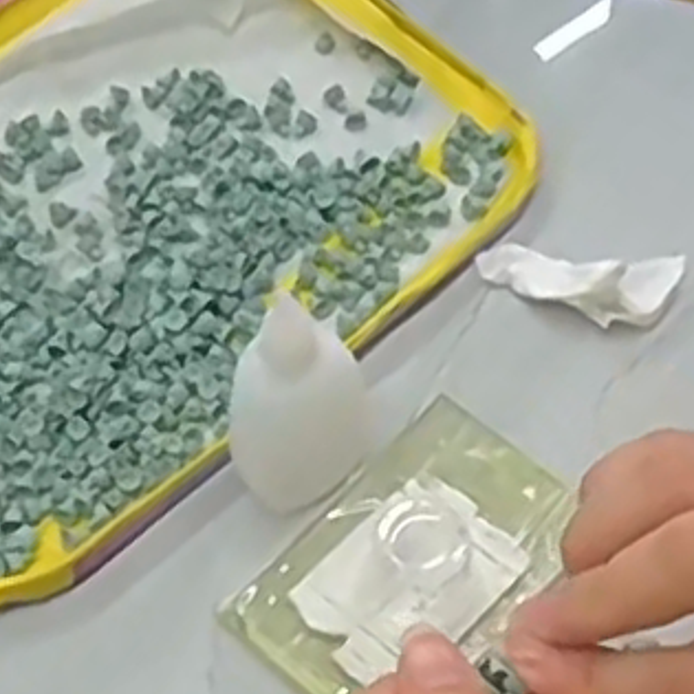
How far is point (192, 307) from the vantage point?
0.437m

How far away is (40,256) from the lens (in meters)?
0.455

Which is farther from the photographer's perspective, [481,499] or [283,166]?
[283,166]

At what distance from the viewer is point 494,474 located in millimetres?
409

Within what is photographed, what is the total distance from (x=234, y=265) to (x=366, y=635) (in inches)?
5.66

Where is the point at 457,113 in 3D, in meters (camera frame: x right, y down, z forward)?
(0.042, -0.088, 0.489)

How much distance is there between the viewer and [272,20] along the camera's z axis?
1.686 feet

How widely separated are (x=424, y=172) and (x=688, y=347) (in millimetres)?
116

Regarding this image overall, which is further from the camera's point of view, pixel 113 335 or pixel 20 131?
pixel 20 131

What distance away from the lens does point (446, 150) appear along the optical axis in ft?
1.580

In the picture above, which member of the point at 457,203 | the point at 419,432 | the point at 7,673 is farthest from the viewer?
the point at 457,203

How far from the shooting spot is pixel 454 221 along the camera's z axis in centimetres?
46.9

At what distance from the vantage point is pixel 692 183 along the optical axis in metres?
0.483

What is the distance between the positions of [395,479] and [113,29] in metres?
0.221

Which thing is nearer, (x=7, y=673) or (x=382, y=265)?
(x=7, y=673)

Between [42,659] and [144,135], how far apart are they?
0.204 m

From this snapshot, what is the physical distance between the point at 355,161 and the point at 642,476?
0.241 meters

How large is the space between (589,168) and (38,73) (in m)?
0.215

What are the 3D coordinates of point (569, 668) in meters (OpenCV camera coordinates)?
(0.048, 0.069, 0.266)

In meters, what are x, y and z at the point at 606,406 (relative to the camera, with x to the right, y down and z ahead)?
(0.089, 0.021, 0.433)

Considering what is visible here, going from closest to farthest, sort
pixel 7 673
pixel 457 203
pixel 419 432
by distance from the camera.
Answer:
pixel 7 673, pixel 419 432, pixel 457 203

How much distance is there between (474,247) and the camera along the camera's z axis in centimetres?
45.6

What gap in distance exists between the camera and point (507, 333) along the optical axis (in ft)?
1.471
